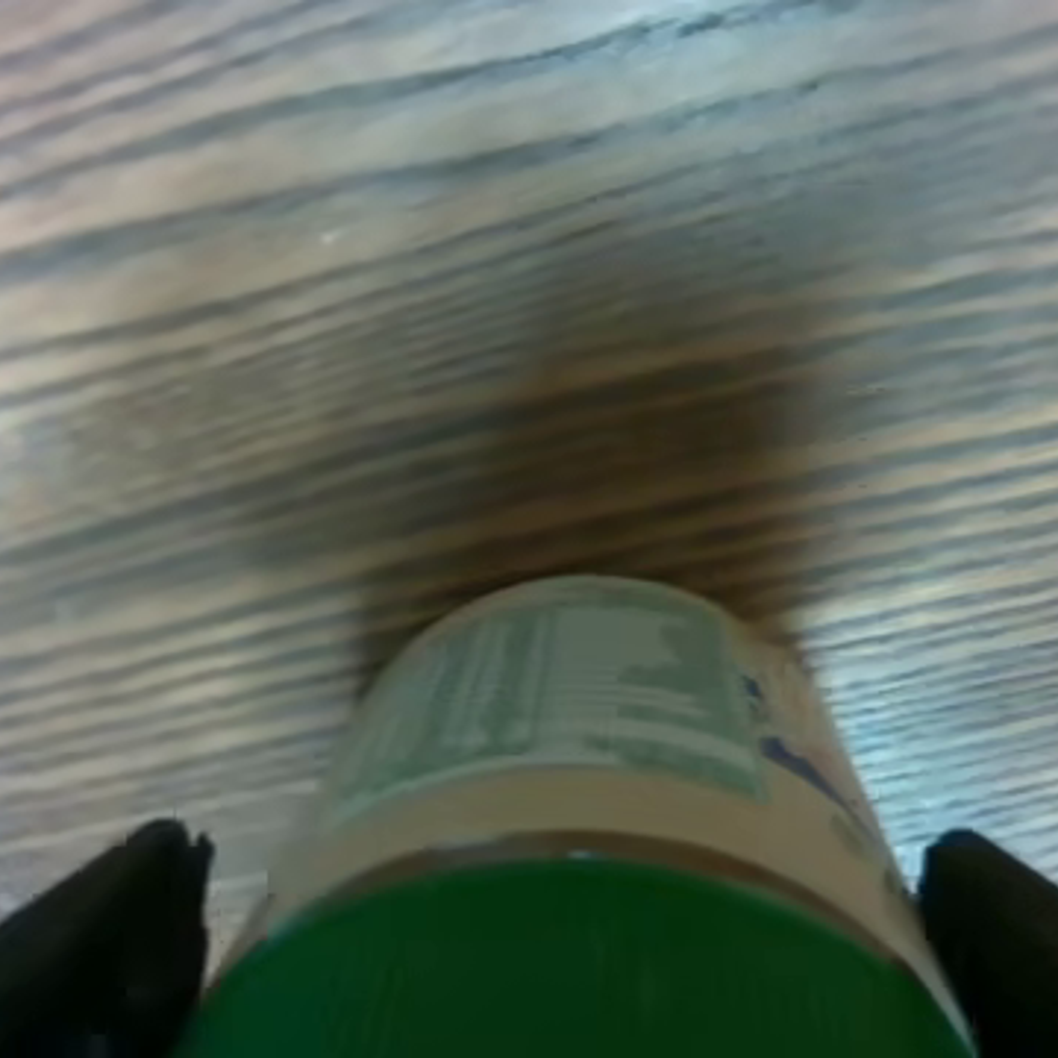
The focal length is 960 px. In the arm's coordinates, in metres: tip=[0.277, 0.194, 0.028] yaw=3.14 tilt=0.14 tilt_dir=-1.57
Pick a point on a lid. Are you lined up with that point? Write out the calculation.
Lid: pixel (548, 956)
Spot straight below the gripper: (589, 704)
Error right in the picture ~ -0.002 m
Error up in the picture ~ 0.018 m (measured parallel to the ground, though from here the point appears below the landing spot)
Picture right, in the arm's axes = (cos(yaw), sin(yaw)) = (cos(3.14), sin(3.14)) = (-1.000, 0.002)
Picture up, in the arm's axes = (-sin(yaw), cos(yaw)) = (-0.002, -1.000)
Move = error right * picture right + error up * picture up = -0.002 * (-1.000, 0.002) + 0.018 * (-0.002, -1.000) = (0.002, -0.018) m
Target = tip + move = (0.277, 0.194) + (0.002, -0.018) = (0.279, 0.176) m
Distance to move = sqrt(0.002**2 + (-0.018)**2) = 0.018 m
Lined up (within 0.02 m)? 0.018 < 0.02, so yes
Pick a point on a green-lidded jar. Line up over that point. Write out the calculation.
Green-lidded jar: pixel (586, 877)
Spot straight below the gripper: (589, 704)
Error right in the picture ~ 0.000 m
Error up in the picture ~ 0.020 m (measured parallel to the ground, though from here the point appears below the landing spot)
Picture right, in the arm's axes = (cos(yaw), sin(yaw)) = (cos(3.14), sin(3.14)) = (-1.000, 0.002)
Picture up, in the arm's axes = (-sin(yaw), cos(yaw)) = (-0.002, -1.000)
Move = error right * picture right + error up * picture up = 0.000 * (-1.000, 0.002) + 0.020 * (-0.002, -1.000) = (0.000, -0.020) m
Target = tip + move = (0.277, 0.194) + (0.000, -0.020) = (0.277, 0.174) m
Distance to move = sqrt(0.000**2 + (-0.020)**2) = 0.02000 m
Lined up before moving (within 0.02 m)? 0.02000 >= 0.02, so no
